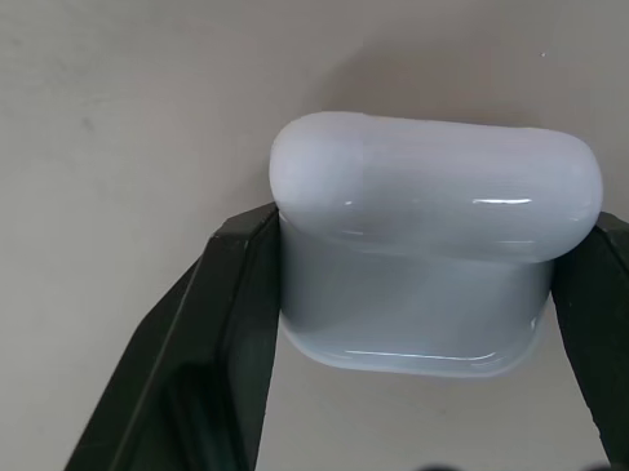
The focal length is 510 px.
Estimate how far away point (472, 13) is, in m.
0.09
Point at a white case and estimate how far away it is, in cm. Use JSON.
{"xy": [435, 243], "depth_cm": 8.0}
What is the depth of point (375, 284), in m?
0.09
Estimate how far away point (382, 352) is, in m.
0.09
